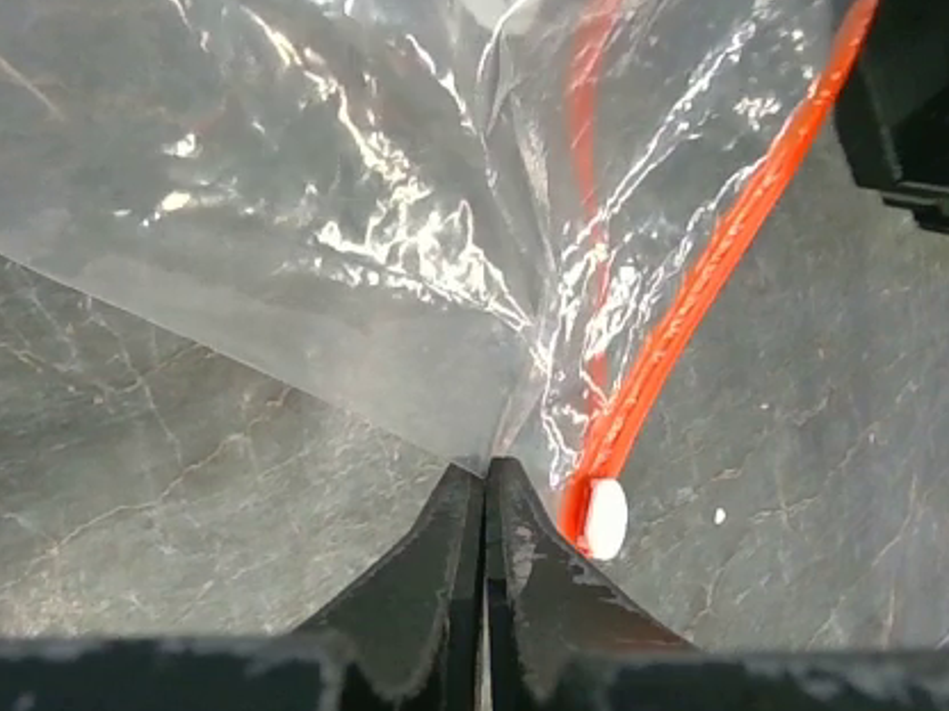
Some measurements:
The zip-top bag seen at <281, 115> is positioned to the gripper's left.
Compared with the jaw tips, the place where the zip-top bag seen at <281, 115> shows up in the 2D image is higher.
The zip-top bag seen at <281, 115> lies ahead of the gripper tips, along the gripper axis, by 3.6 inches.
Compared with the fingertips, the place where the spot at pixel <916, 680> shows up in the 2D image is lower.
